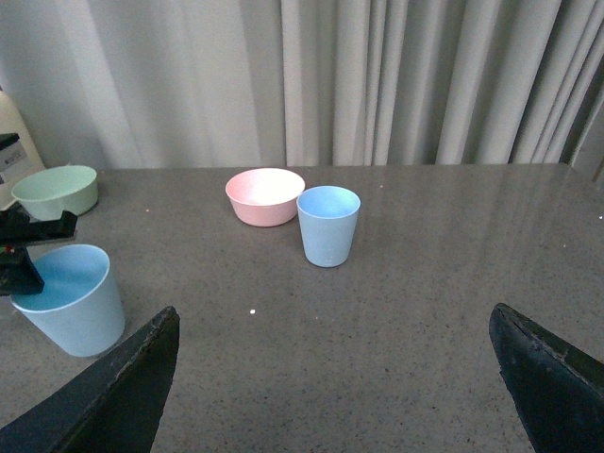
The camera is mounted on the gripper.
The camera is 30.8 cm above the table.
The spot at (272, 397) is 0.0 cm above the table.
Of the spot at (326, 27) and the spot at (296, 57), the spot at (296, 57) is lower.
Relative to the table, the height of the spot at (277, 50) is 21.2 cm.
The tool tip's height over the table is 23.4 cm.
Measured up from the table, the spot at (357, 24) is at 25.3 cm.
